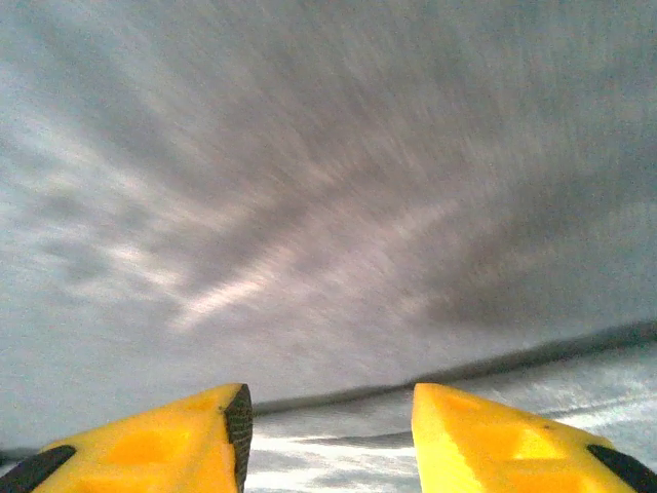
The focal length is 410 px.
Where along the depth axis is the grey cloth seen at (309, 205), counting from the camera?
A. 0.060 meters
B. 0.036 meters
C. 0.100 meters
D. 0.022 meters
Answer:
C.
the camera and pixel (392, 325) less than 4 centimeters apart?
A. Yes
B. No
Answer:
B.
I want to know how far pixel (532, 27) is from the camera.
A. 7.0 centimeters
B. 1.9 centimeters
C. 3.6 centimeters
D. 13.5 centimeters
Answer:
A.
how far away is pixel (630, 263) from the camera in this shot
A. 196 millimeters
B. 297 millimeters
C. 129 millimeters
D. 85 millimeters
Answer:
D.
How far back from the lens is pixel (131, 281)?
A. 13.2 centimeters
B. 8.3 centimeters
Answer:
A.
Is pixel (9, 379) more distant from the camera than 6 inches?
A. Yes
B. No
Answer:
A.
